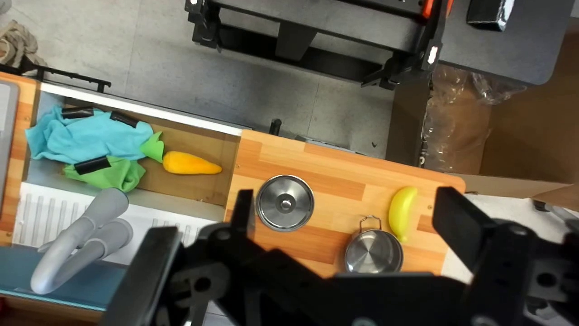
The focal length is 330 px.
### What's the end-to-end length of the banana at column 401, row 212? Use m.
0.090

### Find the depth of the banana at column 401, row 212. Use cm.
57.9

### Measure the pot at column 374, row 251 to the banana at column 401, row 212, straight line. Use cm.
8.9

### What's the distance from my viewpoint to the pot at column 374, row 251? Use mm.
606

